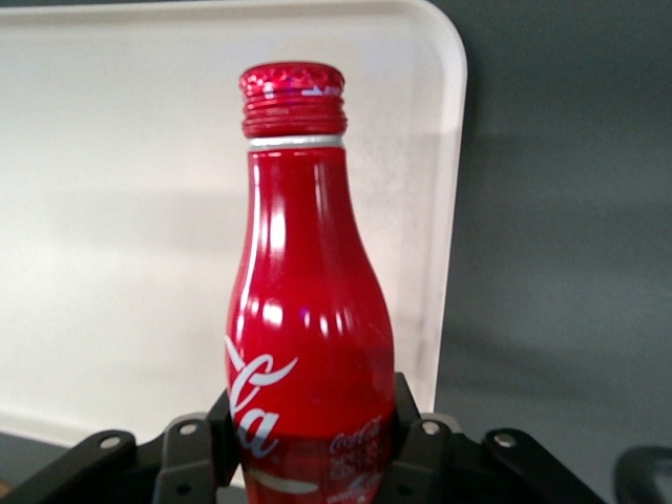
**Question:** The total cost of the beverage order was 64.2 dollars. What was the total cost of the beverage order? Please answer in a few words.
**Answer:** 64.2 dollars

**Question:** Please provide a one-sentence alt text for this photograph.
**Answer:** A red Coca-Cola bottle is held between black gripper fingers, with a white tray on a grey surface behind it.

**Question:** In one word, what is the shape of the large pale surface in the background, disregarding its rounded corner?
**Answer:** Rectangular

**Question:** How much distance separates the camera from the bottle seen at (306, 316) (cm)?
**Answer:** about 10.1 cm

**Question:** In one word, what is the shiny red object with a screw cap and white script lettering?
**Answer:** Bottle

